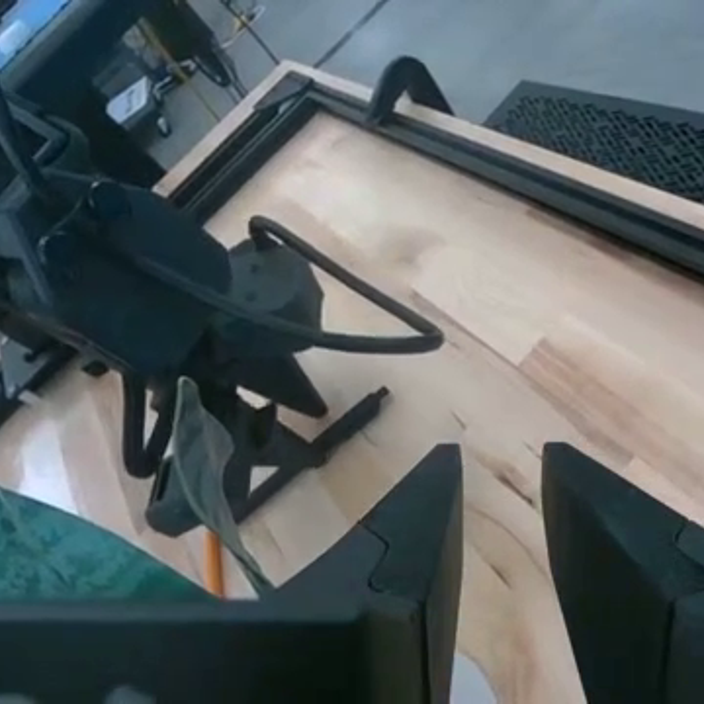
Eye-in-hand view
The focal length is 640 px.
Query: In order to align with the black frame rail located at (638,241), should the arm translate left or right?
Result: Right.
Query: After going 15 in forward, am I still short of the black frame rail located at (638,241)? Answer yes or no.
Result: No.
